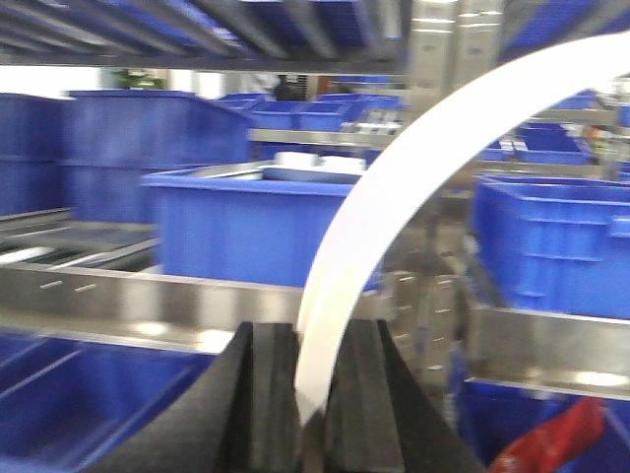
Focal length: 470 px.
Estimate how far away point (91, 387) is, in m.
1.183
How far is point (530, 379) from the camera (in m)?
0.626
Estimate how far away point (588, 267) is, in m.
0.615
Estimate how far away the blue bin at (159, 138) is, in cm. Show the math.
Real size ≈ 16.1 cm
Endpoints: (159, 166), (160, 90)
Size in pixels = √((160 - 159)² + (166 - 90)²) = 76 px
Distance = focal length × real size / size in pixels = 470 × 16.1 / 76 = 99.6 cm
